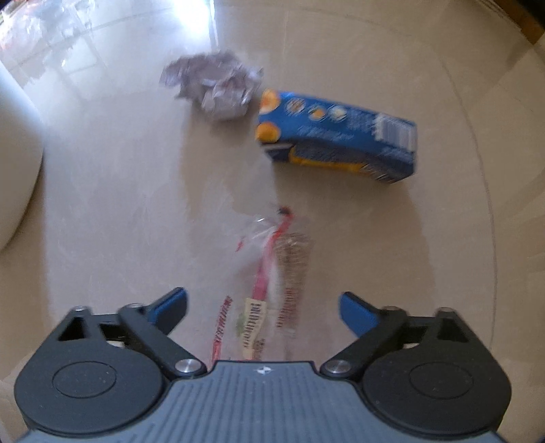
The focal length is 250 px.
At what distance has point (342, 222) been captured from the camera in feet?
0.648

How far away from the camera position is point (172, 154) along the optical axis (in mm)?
196

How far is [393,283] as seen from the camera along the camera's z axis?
0.192 meters

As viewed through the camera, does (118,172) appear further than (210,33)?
No

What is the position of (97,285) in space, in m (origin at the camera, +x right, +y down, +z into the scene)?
(-0.142, 0.043, 0.171)

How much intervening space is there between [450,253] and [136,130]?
321 mm

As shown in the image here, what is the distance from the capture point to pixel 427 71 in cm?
24.9

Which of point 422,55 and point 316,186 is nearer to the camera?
point 316,186

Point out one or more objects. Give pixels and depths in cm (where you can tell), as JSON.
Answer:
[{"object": "crumpled paper ball", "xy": [214, 89]}, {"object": "blue juice carton", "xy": [340, 136], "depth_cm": 16.0}]

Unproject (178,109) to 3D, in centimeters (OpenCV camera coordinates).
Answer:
(-8.5, -11.6, 20.5)

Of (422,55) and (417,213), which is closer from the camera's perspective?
(417,213)

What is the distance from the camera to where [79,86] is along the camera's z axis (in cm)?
20.4

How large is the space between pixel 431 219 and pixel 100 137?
0.328 m

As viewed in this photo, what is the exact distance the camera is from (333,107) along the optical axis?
0.161m

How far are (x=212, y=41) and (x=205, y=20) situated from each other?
0.057 m

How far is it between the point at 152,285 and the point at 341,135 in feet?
0.574

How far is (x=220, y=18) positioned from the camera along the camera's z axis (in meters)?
0.237

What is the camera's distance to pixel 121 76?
20.9cm
